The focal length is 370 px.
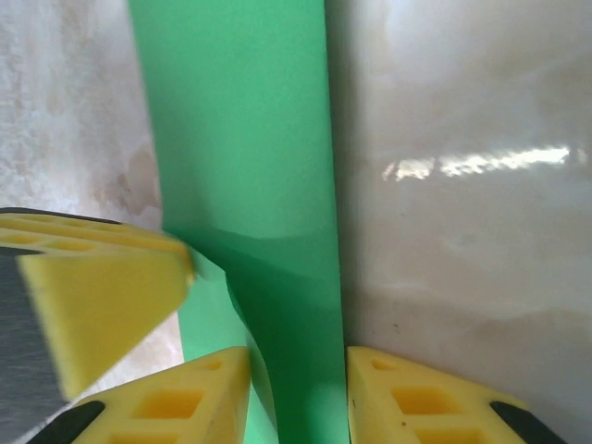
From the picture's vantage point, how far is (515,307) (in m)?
0.066

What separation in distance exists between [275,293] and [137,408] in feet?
0.152

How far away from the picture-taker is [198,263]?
121 millimetres

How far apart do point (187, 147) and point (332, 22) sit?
0.061 meters

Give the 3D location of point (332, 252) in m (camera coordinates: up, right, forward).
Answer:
(-0.006, 0.009, 0.087)

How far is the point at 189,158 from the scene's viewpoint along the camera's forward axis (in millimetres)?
119

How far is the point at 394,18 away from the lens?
0.071 meters

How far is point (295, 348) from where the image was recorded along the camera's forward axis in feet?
0.328

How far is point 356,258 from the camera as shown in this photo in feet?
0.289

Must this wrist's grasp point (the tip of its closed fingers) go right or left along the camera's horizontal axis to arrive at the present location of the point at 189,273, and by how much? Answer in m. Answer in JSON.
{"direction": "left", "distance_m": 0.035}

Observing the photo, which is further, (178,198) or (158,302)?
(178,198)

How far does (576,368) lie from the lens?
0.201ft

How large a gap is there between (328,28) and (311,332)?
0.074 m

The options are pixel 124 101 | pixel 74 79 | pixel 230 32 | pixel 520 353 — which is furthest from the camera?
pixel 74 79

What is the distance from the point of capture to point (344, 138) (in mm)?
84

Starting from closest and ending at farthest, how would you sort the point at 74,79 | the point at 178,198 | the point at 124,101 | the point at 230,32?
the point at 230,32 < the point at 178,198 < the point at 124,101 < the point at 74,79

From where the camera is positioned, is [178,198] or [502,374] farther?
[178,198]

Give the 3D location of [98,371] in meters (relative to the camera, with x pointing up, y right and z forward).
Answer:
(-0.031, -0.043, 0.077)

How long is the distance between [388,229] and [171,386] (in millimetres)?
55

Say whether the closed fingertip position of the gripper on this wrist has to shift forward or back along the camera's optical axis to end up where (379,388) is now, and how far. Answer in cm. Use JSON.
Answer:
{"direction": "back", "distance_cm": 2.5}

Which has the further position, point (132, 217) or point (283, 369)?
point (132, 217)

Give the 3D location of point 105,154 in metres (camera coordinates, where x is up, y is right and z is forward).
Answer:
(0.035, -0.093, 0.176)

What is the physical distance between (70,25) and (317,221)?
0.175m

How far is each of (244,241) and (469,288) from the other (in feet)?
0.202

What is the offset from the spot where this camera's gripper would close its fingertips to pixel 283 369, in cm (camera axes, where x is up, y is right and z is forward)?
(-0.6, -0.4, 1.1)

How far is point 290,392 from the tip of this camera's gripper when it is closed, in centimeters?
1.7

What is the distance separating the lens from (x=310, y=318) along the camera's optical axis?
3.75 inches
